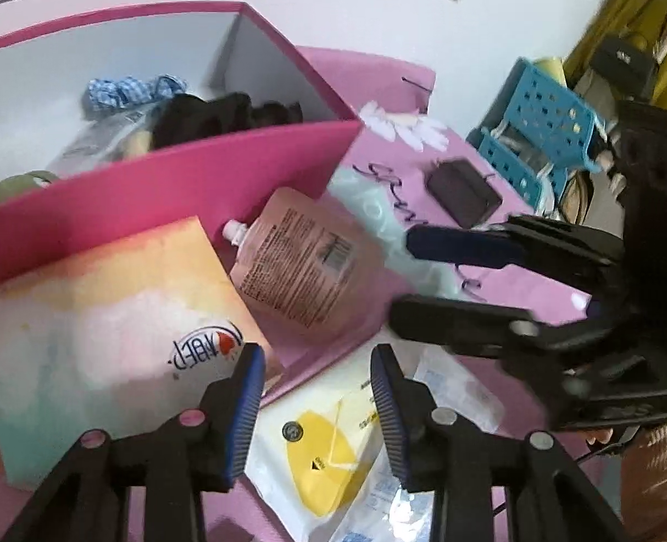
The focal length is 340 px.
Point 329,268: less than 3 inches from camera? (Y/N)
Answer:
N
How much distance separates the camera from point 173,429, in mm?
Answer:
approx. 70 millimeters
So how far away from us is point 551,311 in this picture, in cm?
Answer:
approx. 29.7 centimeters
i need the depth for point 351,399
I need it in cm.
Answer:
approx. 16.9 centimeters
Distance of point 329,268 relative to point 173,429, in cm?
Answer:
approx. 11.8 centimeters
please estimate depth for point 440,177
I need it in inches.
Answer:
approx. 12.3 inches
